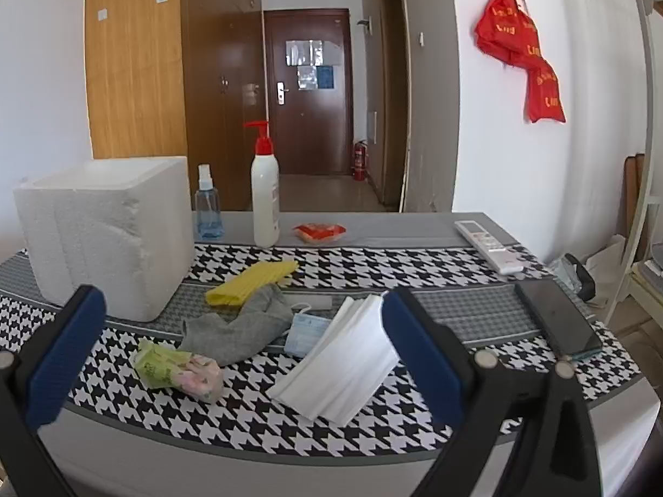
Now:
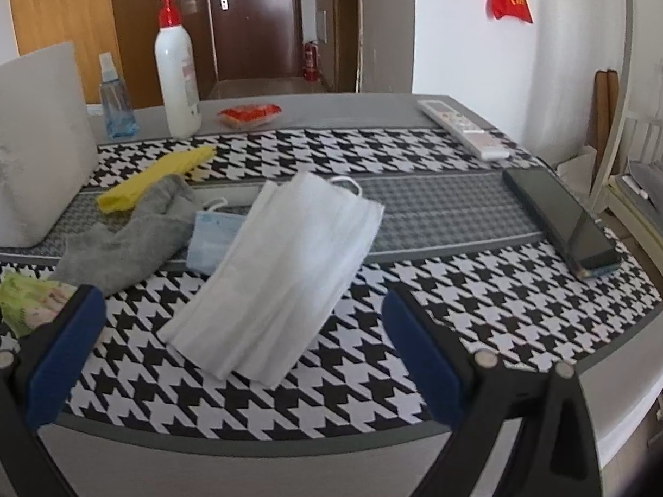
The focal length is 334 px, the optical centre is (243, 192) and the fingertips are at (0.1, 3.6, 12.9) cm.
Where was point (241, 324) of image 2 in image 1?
[326, 388]
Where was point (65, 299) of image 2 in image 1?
[200, 365]
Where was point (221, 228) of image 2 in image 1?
[312, 326]
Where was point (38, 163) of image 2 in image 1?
[161, 259]
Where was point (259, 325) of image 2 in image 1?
[337, 389]
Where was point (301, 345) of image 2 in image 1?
[362, 402]
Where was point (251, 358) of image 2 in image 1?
[330, 409]
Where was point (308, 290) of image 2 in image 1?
[369, 368]
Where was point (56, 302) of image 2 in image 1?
[195, 367]
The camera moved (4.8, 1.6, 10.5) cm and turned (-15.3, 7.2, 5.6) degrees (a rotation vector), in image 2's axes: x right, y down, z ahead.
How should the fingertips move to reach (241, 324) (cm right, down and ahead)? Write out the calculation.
In image 1: (326, 388)
Lens distortion: too large to triangulate
Estimated depth: about 15.5 cm
Right of the camera: about -0.1 cm
Down from the camera: about 6.5 cm
Offset = (right, down, depth) - fingertips = (-0.1, 6.5, 15.5) - (0.1, 3.6, 12.9) = (-0.2, 2.9, 2.6) cm
Between the fingers? no
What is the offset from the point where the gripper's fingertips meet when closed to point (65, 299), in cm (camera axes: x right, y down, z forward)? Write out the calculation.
In image 1: (200, 365)
Lens distortion: too large to triangulate
Estimated depth: about 17.1 cm
Right of the camera: about -10.6 cm
Down from the camera: about 6.3 cm
Offset = (right, down, depth) - fingertips = (-10.6, 6.3, 17.1) - (0.1, 3.6, 12.9) = (-10.7, 2.7, 4.2) cm
Between the fingers? no
